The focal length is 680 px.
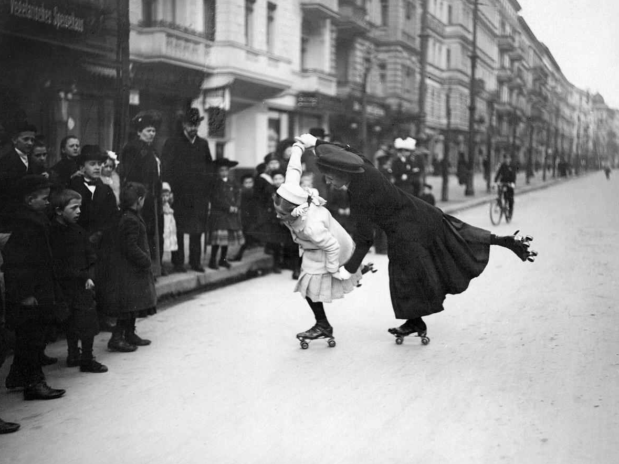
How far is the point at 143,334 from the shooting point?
240 inches

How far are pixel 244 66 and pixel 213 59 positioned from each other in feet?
8.57

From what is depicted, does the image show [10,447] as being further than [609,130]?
No

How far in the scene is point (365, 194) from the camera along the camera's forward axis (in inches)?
215

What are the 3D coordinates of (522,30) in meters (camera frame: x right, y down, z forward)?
(2.21, -2.10, 7.01)

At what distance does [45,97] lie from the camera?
30.6 ft

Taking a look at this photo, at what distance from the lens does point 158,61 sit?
876cm

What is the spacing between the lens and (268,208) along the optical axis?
9419mm

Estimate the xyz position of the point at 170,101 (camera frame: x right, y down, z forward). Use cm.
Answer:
(-178, -169, 874)

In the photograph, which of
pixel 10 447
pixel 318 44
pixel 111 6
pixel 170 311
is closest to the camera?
pixel 10 447

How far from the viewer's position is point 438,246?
5.56 m

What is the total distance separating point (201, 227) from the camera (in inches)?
346

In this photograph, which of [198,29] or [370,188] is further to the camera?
[198,29]

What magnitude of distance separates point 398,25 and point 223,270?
22989 mm

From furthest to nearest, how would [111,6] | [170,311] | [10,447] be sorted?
[111,6] > [170,311] > [10,447]

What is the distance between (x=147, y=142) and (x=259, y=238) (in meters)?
2.44

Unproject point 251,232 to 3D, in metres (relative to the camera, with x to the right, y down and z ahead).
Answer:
(-0.82, 0.00, 9.57)

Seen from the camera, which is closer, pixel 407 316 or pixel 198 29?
pixel 407 316

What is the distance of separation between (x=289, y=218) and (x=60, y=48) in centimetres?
561

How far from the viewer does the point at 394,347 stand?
5.58 meters

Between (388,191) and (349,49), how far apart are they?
82.8 ft

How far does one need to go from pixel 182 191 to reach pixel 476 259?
4.25 metres

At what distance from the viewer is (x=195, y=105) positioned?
865cm
